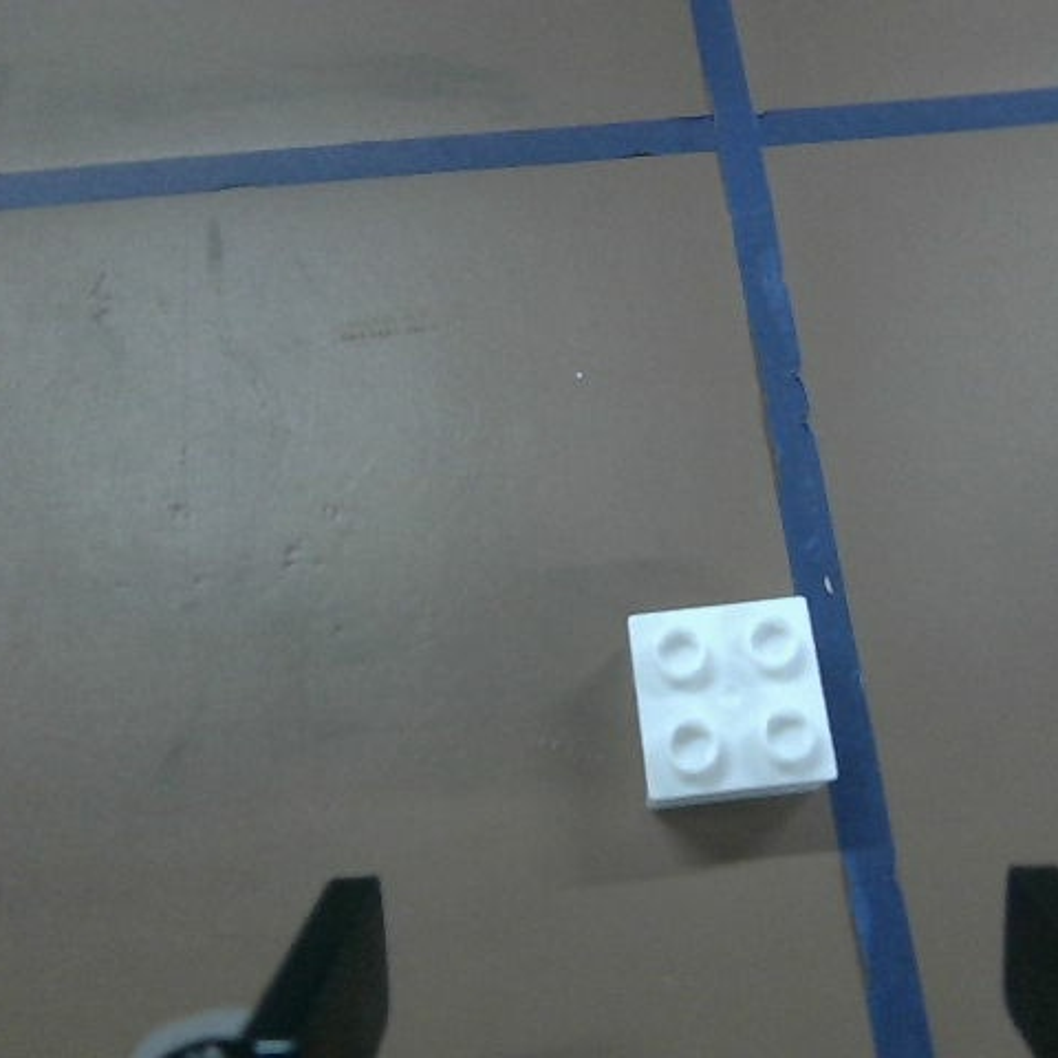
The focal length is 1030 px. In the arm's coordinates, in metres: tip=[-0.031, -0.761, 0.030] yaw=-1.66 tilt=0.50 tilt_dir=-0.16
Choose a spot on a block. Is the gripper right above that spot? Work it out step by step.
Block: pixel (732, 721)
Spot straight below the gripper: (675, 904)
Error right in the image ≈ 0.010 m
Error up in the image ≈ 0.028 m
Image right, in the arm's axes = (cos(yaw), sin(yaw)) = (cos(-1.66), sin(-1.66)) = (-0.089, -0.996)
Image up, in the arm's axes = (-sin(yaw), cos(yaw)) = (0.996, -0.089)
Move = error right × image right + error up × image up = 0.010 × (-0.089, -0.996) + 0.028 × (0.996, -0.089) = (0.027, -0.012) m
Goal = tip + move = (-0.031, -0.761) + (0.027, -0.012) = (-0.004, -0.773) m
Distance to move = √(0.027² + (-0.012)²) = 0.030 m
Lined up (within 0.02 m)? 0.030 ≥ 0.02, so no
